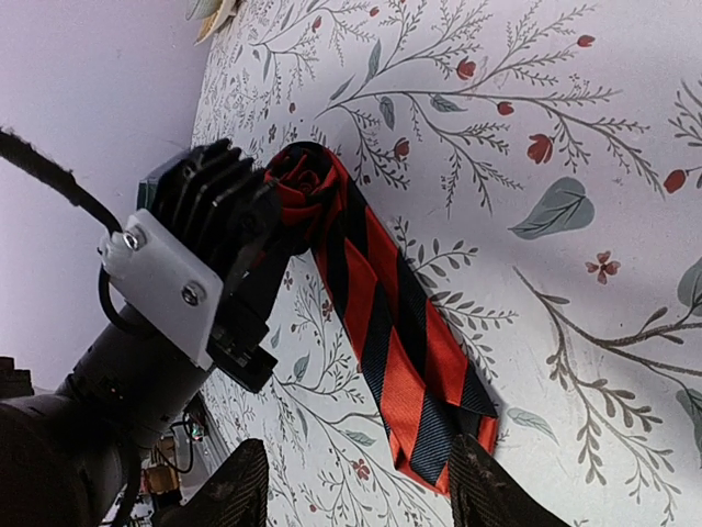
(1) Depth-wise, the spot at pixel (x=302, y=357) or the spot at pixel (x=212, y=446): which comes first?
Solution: spot at pixel (x=302, y=357)
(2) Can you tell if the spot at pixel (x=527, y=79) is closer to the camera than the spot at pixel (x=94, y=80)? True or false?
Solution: True
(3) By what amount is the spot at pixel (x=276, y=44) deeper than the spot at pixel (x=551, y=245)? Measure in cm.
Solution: 20.5
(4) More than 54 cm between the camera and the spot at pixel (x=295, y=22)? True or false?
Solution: False
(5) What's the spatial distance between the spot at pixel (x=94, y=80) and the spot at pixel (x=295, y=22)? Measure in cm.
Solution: 50.6
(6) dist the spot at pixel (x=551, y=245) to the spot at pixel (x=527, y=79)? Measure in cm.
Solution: 6.7
